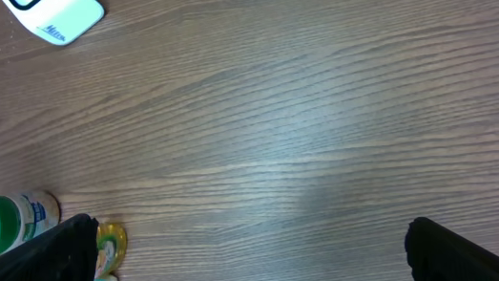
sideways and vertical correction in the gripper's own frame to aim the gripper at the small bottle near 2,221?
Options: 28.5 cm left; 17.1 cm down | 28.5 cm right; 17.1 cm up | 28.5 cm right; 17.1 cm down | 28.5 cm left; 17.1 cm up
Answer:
28.5 cm left; 17.1 cm down
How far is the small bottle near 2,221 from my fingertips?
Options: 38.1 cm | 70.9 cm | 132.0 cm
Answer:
38.1 cm
